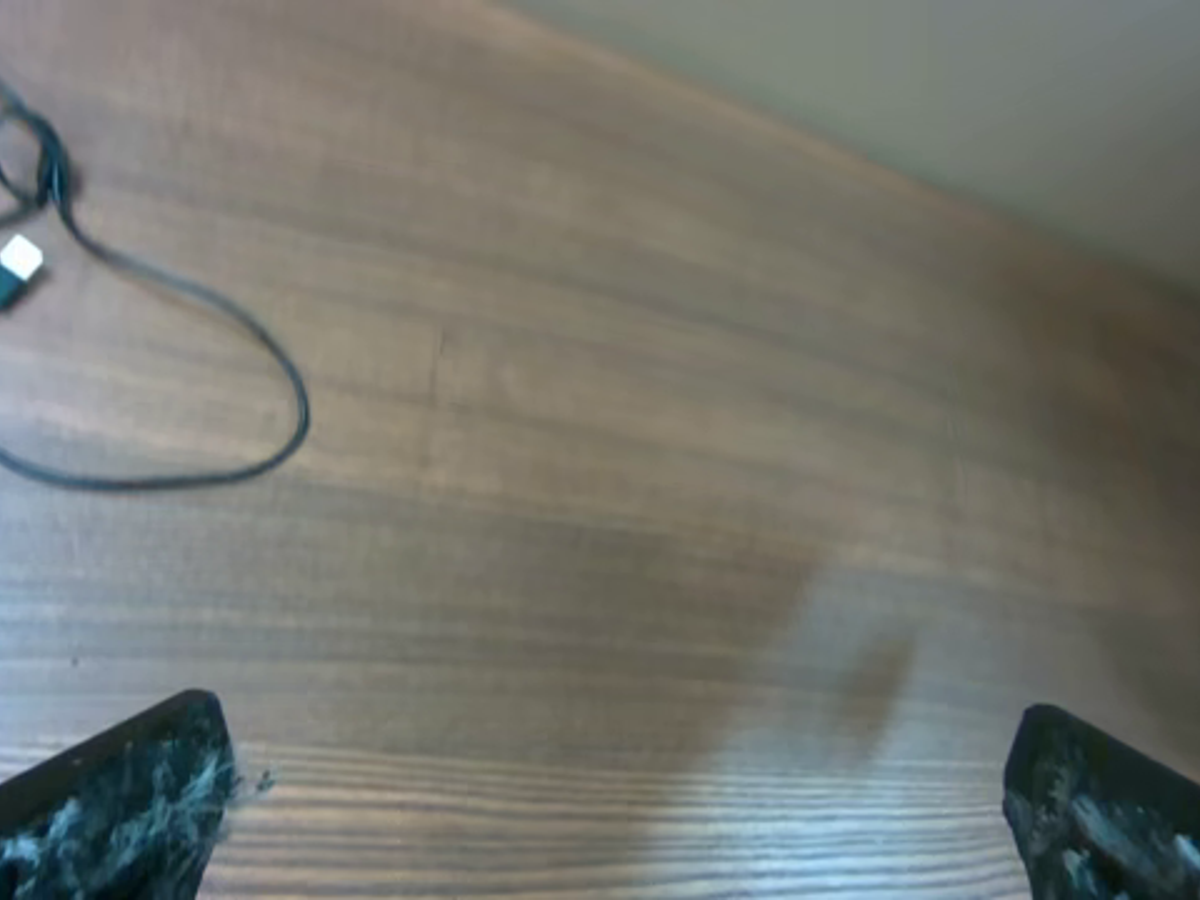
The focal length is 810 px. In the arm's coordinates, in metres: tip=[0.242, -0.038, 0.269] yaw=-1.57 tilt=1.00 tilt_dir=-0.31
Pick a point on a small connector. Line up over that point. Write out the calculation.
Small connector: at (3, 278)
Where the gripper would land: (318, 824)
Gap right in the picture ≈ -0.169 m
Gap up in the picture ≈ 0.207 m
Picture right, in the arm's axes = (cos(yaw), sin(yaw)) = (cos(-1.57), sin(-1.57)) = (0.001, -1.000)
Picture up, in the arm's axes = (-sin(yaw), cos(yaw)) = (1.000, 0.001)
Move = gap right × picture right + gap up × picture up = -0.169 × (0.001, -1.000) + 0.207 × (1.000, 0.001) = (0.207, 0.169) m
New position = tip + move = (0.242, -0.038) + (0.207, 0.169) = (0.449, 0.131) m
Length of the move = √(0.207² + 0.169²) = 0.267 m
Already lined up (within 0.02 m)? 0.267 ≥ 0.02, so no
